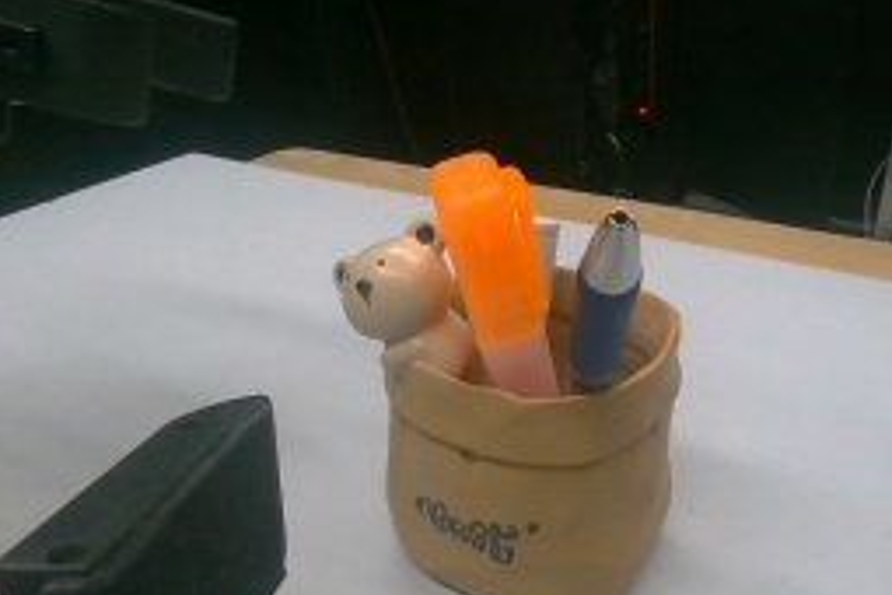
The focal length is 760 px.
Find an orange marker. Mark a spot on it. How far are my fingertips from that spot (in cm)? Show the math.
Where the fingertips would meet: pixel (575, 429), depth ≈ 11.2 cm
Orange marker: pixel (494, 271), depth ≈ 16.2 cm
Ahead = object depth − fingertip depth = 16.2 − 11.2 = 5.0 cm
Right of the fingertips ≈ -1.3 cm
Down from the fingertips ≈ -3.1 cm
Distance = √(ahead² + right² + down²) = √(5.0² + (-1.3)² + (-3.1)²) = 6.0 cm
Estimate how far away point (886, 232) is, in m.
1.596
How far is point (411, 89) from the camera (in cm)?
148.2
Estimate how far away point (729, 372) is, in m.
0.316
